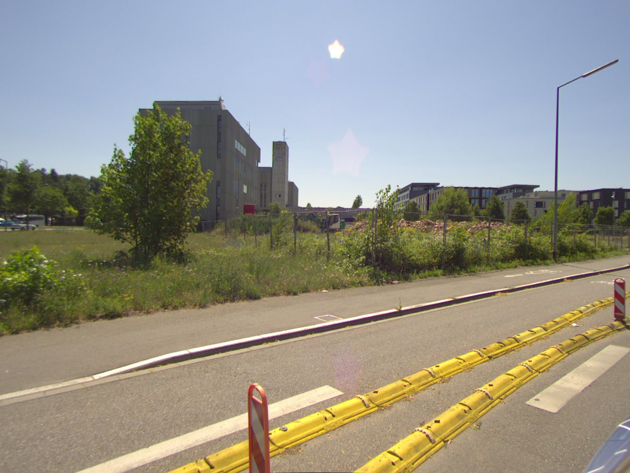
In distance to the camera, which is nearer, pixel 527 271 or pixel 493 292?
pixel 493 292

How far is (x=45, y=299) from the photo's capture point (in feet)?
19.0

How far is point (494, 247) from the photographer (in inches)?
624

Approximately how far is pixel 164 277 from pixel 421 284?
6.39 m

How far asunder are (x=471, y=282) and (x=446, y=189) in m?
60.6

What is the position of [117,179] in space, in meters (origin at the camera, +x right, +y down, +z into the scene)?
(-6.33, -1.75, 12.57)

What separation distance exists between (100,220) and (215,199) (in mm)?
66106

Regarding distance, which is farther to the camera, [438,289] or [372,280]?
[372,280]

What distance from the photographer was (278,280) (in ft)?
28.6

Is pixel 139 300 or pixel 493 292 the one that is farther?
pixel 493 292

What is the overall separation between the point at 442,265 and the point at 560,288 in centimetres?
367

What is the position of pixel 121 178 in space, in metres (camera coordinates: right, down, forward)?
(-6.09, -1.76, 12.32)

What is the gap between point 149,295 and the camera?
273 inches

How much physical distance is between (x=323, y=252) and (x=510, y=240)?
30.3 ft

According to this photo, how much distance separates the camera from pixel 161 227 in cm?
1417

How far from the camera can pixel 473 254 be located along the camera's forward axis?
14.9 metres

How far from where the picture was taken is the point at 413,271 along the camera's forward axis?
12113mm

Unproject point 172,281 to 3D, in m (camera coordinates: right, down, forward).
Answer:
(-2.96, 0.90, 8.15)

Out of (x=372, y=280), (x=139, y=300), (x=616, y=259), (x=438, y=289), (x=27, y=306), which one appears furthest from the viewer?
(x=616, y=259)

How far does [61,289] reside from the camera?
6358 mm

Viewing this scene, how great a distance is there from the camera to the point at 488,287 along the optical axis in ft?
33.8

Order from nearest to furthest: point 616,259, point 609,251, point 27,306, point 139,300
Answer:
point 27,306
point 139,300
point 616,259
point 609,251

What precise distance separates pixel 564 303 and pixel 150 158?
44.2 feet
